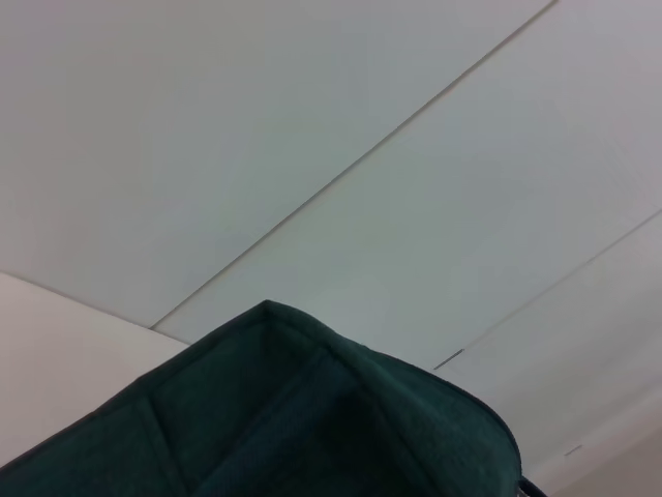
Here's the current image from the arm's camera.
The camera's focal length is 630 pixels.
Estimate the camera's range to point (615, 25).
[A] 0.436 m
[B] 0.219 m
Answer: [A]
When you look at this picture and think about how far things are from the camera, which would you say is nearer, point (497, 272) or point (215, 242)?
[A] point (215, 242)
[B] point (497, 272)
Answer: [A]
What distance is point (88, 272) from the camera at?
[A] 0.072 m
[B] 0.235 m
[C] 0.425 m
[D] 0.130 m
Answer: [C]
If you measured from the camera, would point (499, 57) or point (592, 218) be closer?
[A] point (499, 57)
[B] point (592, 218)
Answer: [A]
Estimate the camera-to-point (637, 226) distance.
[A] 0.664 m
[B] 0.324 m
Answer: [A]
